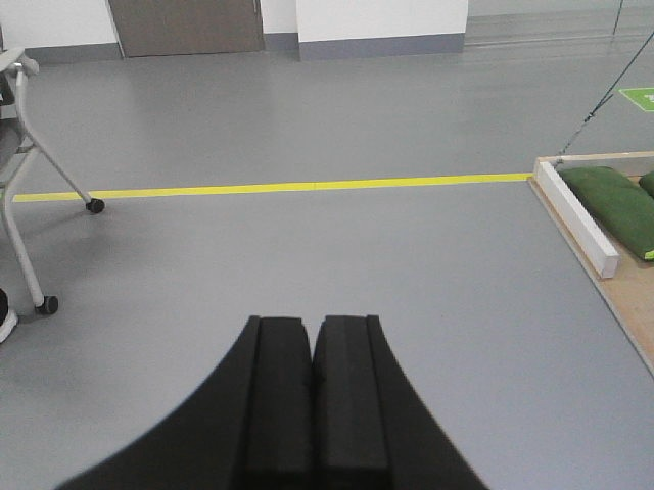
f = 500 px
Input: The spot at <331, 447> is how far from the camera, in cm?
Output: 9.0
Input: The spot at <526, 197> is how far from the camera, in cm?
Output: 172.4
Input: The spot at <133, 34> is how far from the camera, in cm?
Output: 328.5
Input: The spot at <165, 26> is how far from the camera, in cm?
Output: 325.2
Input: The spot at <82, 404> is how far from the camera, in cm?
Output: 117.2
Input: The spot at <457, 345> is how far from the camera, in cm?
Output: 123.2
